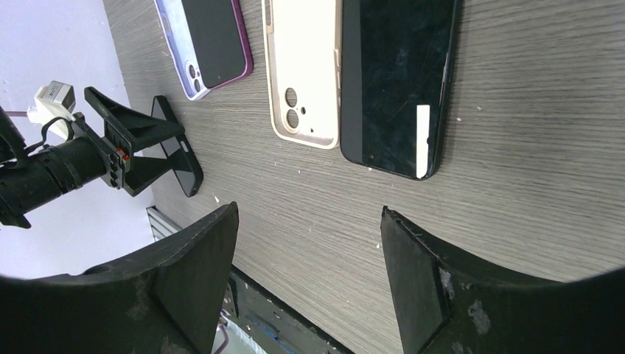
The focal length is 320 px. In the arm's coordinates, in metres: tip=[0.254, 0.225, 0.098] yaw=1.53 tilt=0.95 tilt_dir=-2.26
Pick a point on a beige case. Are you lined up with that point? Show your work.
Beige case: at (302, 37)
Going straight down, the gripper lands at: (400, 176)
Offset right in the image ~ -0.094 m
Offset up in the image ~ 0.082 m
Image right, in the arm's axes = (cos(yaw), sin(yaw)) = (cos(1.53), sin(1.53)) = (0.041, 0.999)
Image up, in the arm's axes = (-sin(yaw), cos(yaw)) = (-0.999, 0.041)
Move = offset right * image right + offset up * image up = -0.094 * (0.041, 0.999) + 0.082 * (-0.999, 0.041) = (-0.086, -0.091) m
Goal = tip + move = (0.254, 0.225) + (-0.086, -0.091) = (0.168, 0.134) m
Length of the move = sqrt((-0.086)**2 + (-0.091)**2) = 0.125 m
Lined up (within 0.02 m)? 0.125 >= 0.02, so no
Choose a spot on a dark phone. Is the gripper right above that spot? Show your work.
Dark phone: at (176, 147)
Going straight down, the gripper lands at: (400, 176)
Offset right in the image ~ -0.362 m
Offset up in the image ~ -0.057 m (as if seen from straight overhead; perspective puts the point's pixel above the landing spot)
Image right, in the arm's axes = (cos(yaw), sin(yaw)) = (cos(1.53), sin(1.53)) = (0.041, 0.999)
Image up, in the arm's axes = (-sin(yaw), cos(yaw)) = (-0.999, 0.041)
Move = offset right * image right + offset up * image up = -0.362 * (0.041, 0.999) + (-0.057) * (-0.999, 0.041) = (0.042, -0.364) m
Goal = tip + move = (0.254, 0.225) + (0.042, -0.364) = (0.296, -0.139) m
Length of the move = sqrt(0.042**2 + (-0.364)**2) = 0.366 m
Lined up (within 0.02 m)? 0.366 >= 0.02, so no
